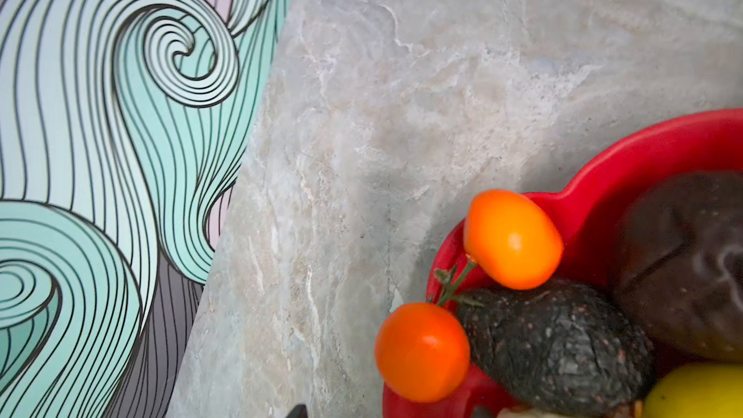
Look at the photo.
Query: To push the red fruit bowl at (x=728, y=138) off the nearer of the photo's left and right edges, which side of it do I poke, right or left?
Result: Left
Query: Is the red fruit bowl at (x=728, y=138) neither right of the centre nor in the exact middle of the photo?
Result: No
